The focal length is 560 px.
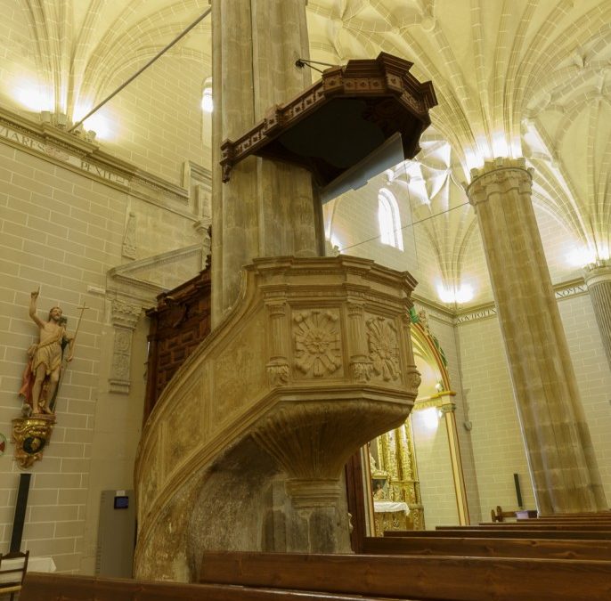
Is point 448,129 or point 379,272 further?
point 448,129

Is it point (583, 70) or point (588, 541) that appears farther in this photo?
point (583, 70)

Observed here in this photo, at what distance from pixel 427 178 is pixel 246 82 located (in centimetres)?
1231

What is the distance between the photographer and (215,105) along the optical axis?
5.75 meters

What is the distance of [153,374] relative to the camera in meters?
8.31

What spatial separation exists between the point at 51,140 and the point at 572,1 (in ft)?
32.0

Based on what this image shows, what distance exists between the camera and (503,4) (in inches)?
422

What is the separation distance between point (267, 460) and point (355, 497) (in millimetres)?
4013

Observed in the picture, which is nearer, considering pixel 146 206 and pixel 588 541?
pixel 588 541

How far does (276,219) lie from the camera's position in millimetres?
4719

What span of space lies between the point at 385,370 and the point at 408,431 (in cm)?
1256

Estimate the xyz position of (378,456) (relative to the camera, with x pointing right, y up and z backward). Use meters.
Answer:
(1.90, -4.09, -14.60)

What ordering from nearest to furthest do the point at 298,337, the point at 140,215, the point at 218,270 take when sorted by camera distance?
the point at 298,337 → the point at 218,270 → the point at 140,215

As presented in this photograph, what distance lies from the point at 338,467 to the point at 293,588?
125 cm

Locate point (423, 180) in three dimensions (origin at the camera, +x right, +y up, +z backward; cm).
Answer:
(360, 366, -1697)

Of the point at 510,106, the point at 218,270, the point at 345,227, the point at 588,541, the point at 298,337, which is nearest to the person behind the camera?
the point at 588,541

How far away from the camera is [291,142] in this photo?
4.74 meters

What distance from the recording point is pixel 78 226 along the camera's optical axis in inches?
328

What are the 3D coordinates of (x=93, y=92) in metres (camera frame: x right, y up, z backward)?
(-3.49, 3.44, -9.20)

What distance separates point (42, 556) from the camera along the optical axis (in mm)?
6703

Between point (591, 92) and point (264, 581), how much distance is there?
48.6ft

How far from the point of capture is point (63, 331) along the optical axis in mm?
7488

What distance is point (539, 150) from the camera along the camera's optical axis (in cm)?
1491
